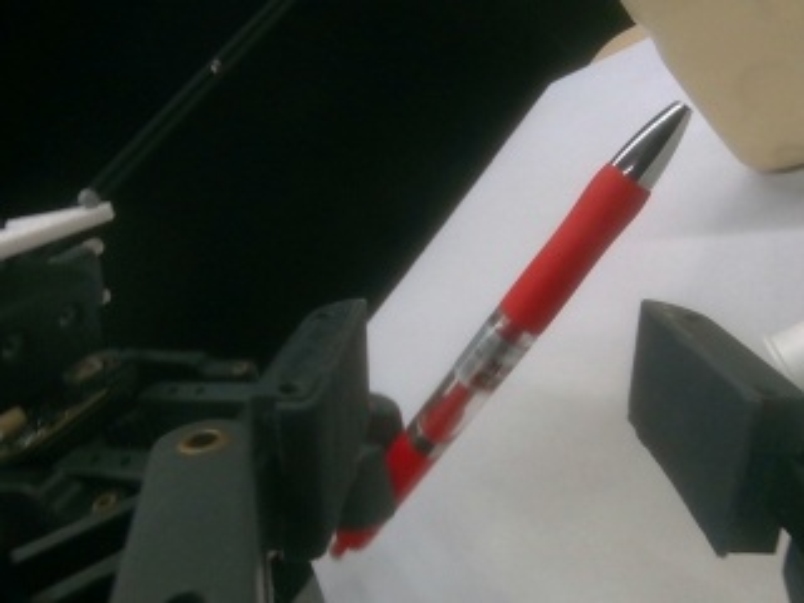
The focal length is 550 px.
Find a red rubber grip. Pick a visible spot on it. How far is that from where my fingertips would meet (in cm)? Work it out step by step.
Where the fingertips would meet: at (494, 333), depth ≈ 11.2 cm
Red rubber grip: at (614, 197), depth ≈ 10.8 cm
Ahead = object depth - fingertip depth = 10.8 - 11.2 = -0.4 cm
Right of the fingertips ≈ 2.3 cm
Down from the fingertips ≈ -2.7 cm
Distance = √(ahead² + right² + down²) = √((-0.4)² + 2.3² + (-2.7)²) = 3.6 cm
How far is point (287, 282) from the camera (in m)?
1.26
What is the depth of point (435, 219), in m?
1.39
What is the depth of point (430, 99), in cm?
135.2
